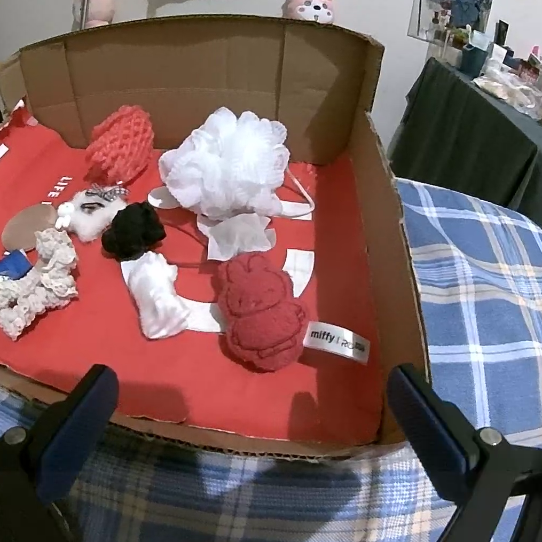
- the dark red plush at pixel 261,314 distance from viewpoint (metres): 0.160
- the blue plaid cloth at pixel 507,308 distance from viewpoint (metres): 0.198
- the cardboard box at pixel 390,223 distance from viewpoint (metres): 0.158
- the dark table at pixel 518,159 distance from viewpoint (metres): 0.460
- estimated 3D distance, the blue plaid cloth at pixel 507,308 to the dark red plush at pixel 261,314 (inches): 7.8
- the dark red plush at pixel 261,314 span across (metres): 0.042
